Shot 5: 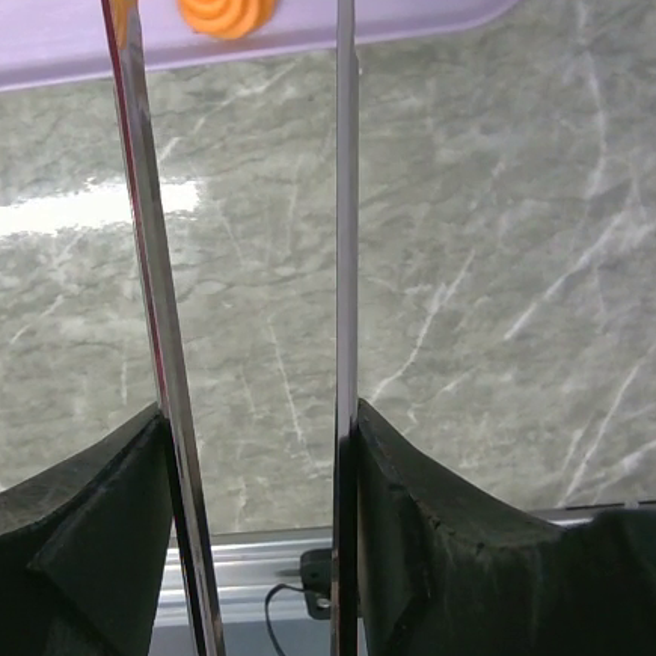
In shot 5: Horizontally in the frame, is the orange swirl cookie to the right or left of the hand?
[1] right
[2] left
2
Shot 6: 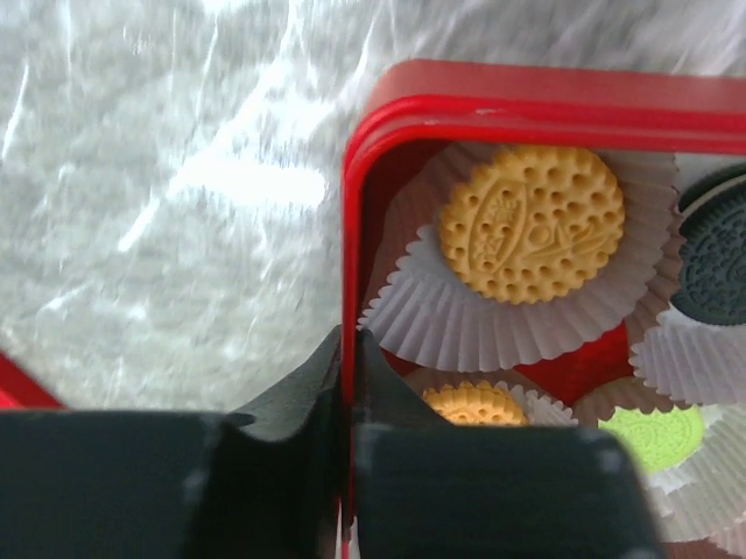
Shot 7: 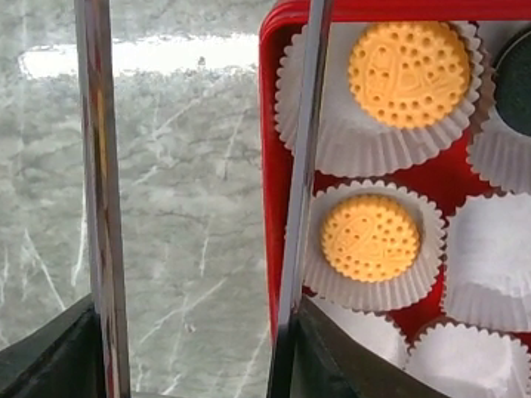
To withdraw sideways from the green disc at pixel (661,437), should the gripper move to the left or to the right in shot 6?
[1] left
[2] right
1
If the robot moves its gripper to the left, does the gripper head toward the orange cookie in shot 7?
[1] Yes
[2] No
2
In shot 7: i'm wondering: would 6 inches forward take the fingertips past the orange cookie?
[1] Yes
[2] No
1
